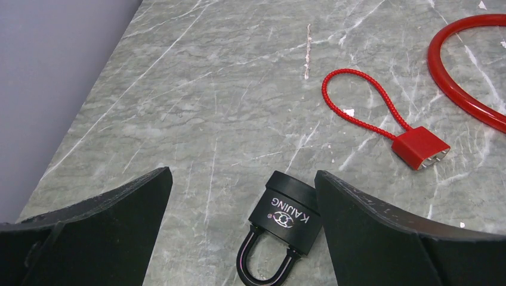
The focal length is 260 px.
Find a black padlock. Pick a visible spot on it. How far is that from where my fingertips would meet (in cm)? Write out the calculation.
Where the fingertips would meet: at (241, 174), depth ≈ 14.9 cm
Black padlock: at (285, 214), depth ≈ 19.9 cm
Ahead = object depth - fingertip depth = 19.9 - 14.9 = 5.0 cm
Right of the fingertips ≈ 3.2 cm
Down from the fingertips ≈ 3.7 cm
Straight-line distance = √(ahead² + right² + down²) = √(5.0² + 3.2² + 3.7²) = 7.0 cm
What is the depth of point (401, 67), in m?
0.29
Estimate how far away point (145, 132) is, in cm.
29.0
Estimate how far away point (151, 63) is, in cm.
35.1
